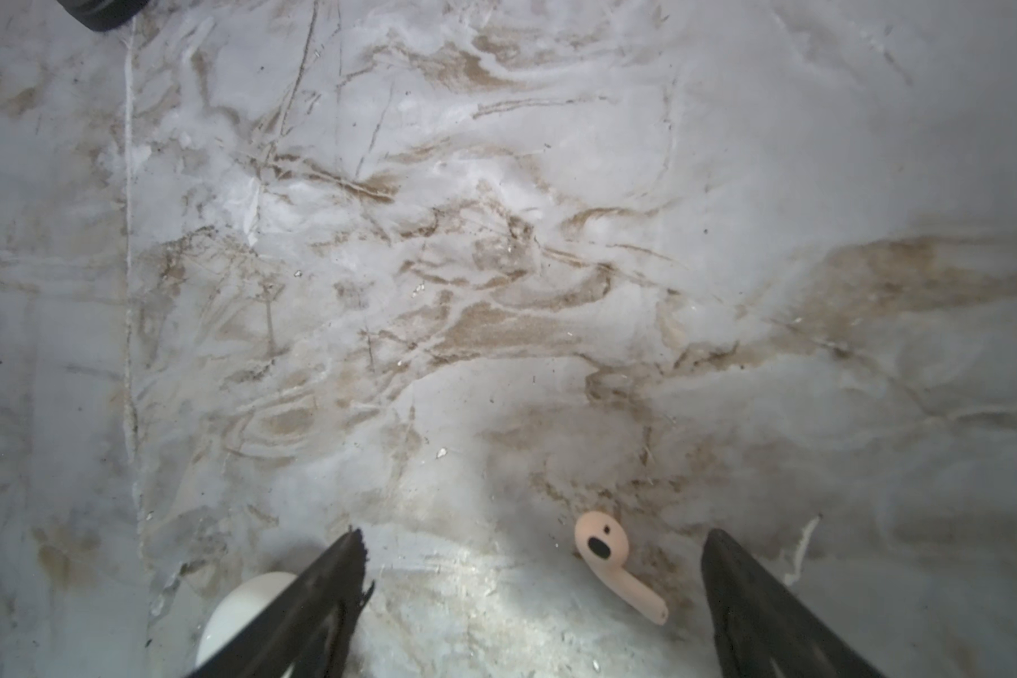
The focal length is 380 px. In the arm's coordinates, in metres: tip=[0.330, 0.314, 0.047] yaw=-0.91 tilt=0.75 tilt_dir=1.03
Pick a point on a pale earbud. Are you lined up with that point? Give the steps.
Pale earbud: pixel (600, 535)
Going straight down, the gripper lands at: (559, 524)
Gap right in the picture ≈ 0.014 m
Gap up in the picture ≈ -0.002 m
Picture right, in the arm's axes = (cos(yaw), sin(yaw)) = (cos(-0.91), sin(-0.91)) = (0.614, -0.790)
Picture up, in the arm's axes = (-sin(yaw), cos(yaw)) = (0.790, 0.614)
Move = gap right × picture right + gap up × picture up = 0.014 × (0.614, -0.790) + (-0.002) × (0.790, 0.614) = (0.007, -0.012) m
Target = tip + move = (0.330, 0.314) + (0.007, -0.012) = (0.337, 0.302) m
Distance to move = √(0.007² + (-0.012)²) = 0.014 m
Lined up (within 0.02 m)? 0.014 < 0.02, so yes
